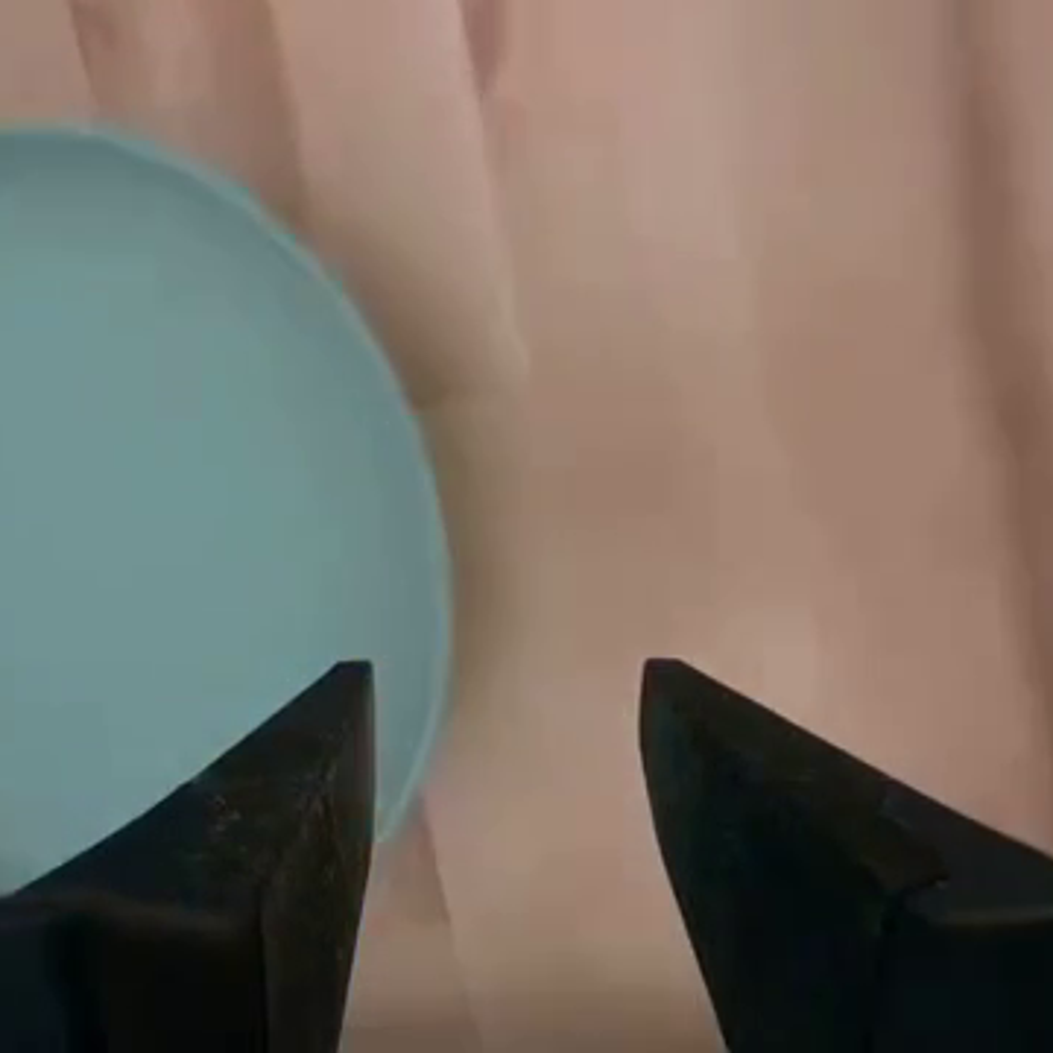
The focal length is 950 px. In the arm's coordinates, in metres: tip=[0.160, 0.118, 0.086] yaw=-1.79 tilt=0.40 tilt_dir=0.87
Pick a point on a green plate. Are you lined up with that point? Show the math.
Green plate: pixel (80, 516)
Where the gripper would land: (644, 543)
Error right in the picture ≈ -0.143 m
Error up in the picture ≈ 0.000 m
Picture right, in the arm's axes = (cos(yaw), sin(yaw)) = (cos(-1.79), sin(-1.79)) = (-0.217, -0.976)
Picture up, in the arm's axes = (-sin(yaw), cos(yaw)) = (0.976, -0.217)
Move = error right · picture right + error up · picture up = -0.143 · (-0.217, -0.976) + 0.000 · (0.976, -0.217) = (0.031, 0.140) m
New position = tip + move = (0.160, 0.118) + (0.031, 0.140) = (0.191, 0.258) m
Length of the move = √(0.031² + 0.140²) = 0.143 m
Lined up (within 0.02 m)? 0.143 ≥ 0.02, so no
